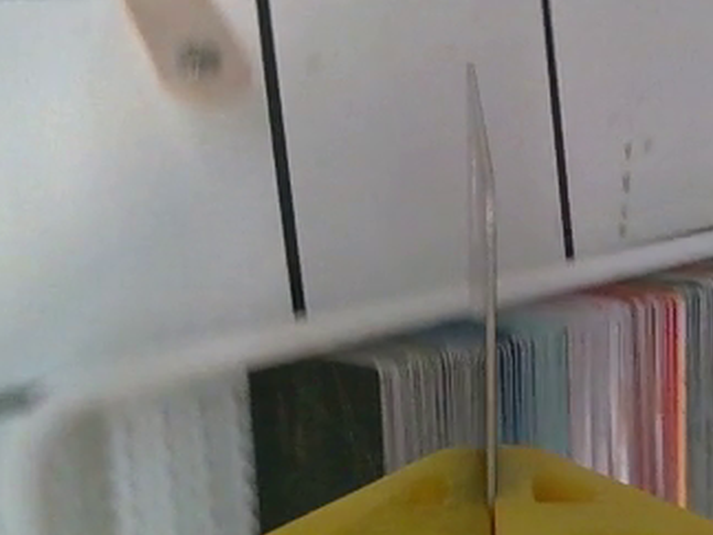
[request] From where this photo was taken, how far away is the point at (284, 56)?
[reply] I'd say 24.2 centimetres.
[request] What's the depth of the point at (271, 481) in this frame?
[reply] Maybe 24.3 centimetres.
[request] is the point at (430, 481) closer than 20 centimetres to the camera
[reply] Yes.
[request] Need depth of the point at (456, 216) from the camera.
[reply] Approximately 27.2 centimetres.
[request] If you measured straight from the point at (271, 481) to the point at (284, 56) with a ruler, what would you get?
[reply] It's about 11.5 centimetres.
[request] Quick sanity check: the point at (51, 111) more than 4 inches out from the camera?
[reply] Yes.
